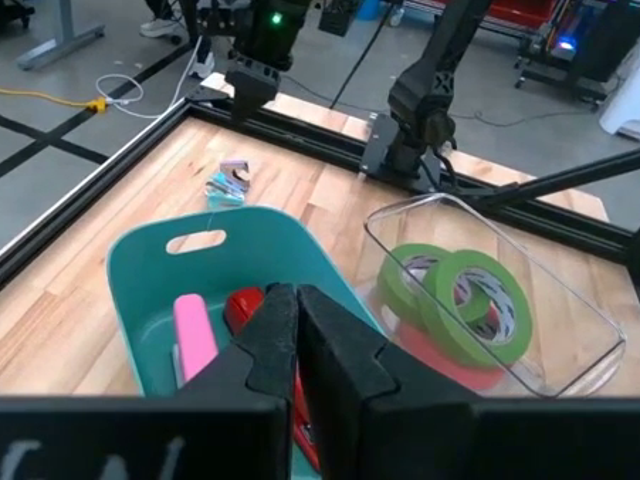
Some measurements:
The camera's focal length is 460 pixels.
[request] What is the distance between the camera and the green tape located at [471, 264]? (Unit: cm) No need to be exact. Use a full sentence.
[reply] Along the camera's viewing axis, the green tape located at [471, 264] is 49 cm out.
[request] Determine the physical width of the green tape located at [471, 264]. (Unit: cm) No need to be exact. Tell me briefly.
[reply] The green tape located at [471, 264] is roughly 12 cm across.
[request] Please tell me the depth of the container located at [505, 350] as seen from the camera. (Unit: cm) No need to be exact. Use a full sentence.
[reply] The distance from the camera to the container located at [505, 350] is 45 cm.
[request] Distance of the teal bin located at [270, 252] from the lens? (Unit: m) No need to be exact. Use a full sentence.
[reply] The teal bin located at [270, 252] appears at a camera distance of 0.47 m.
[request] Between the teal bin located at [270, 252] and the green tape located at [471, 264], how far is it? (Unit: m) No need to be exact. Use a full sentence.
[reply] The Euclidean distance from the green tape located at [471, 264] to the teal bin located at [270, 252] measures 0.22 m.
